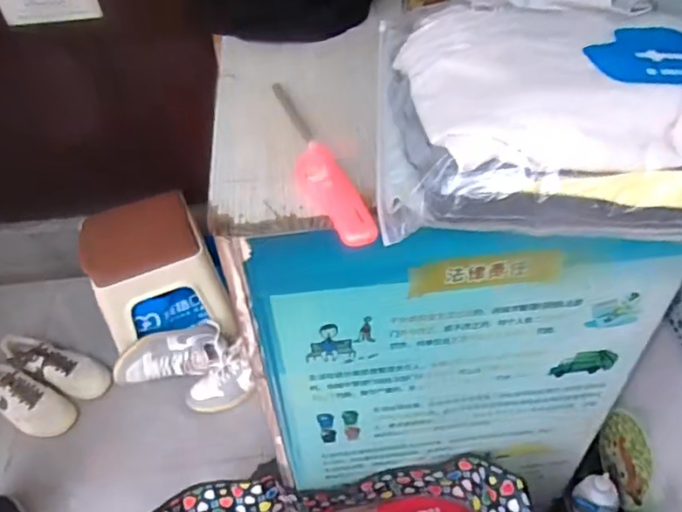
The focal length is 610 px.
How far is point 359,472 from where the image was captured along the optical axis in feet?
3.18

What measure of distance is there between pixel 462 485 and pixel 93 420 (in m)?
0.93

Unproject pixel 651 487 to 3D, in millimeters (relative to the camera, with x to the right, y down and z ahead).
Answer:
(470, 350, 933)

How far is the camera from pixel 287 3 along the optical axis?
2.487ft

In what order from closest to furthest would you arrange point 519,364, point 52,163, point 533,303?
point 533,303 < point 519,364 < point 52,163

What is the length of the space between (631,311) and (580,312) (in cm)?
6.5

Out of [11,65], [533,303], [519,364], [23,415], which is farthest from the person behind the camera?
[11,65]

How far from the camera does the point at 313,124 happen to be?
622 mm

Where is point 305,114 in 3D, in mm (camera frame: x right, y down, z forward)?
(-37, -149, 635)

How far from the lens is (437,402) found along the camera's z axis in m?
0.82

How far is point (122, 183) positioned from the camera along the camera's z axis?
188.8 cm

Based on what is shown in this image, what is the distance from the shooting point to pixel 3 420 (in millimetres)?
1498

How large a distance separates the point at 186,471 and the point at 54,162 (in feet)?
3.19

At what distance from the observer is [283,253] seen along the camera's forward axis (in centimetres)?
56.6

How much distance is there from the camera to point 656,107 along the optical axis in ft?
1.52

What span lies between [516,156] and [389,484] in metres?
0.71

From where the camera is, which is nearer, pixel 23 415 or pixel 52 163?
pixel 23 415

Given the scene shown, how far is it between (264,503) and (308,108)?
72.1 cm

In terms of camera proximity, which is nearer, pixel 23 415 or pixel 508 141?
pixel 508 141

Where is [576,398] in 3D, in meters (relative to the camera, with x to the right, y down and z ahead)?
(0.330, 0.199, 0.856)

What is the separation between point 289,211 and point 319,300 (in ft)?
0.45

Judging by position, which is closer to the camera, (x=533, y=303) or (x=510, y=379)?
(x=533, y=303)

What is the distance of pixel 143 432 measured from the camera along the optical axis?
1465 millimetres
